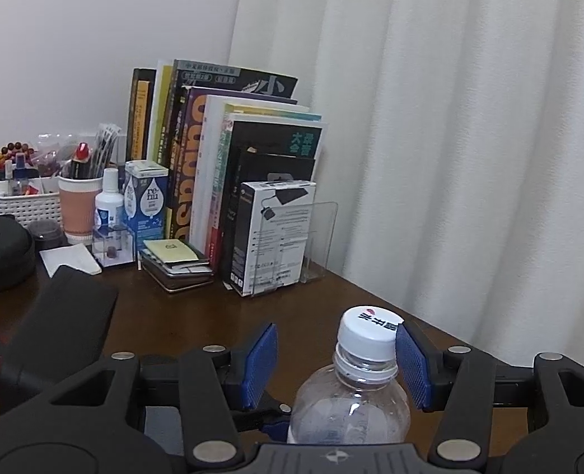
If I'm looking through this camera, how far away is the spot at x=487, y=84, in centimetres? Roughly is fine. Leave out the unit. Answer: 48
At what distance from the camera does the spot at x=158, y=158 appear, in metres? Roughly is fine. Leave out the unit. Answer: 0.60
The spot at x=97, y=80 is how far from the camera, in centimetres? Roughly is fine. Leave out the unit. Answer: 71
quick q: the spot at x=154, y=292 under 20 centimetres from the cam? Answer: Nope.
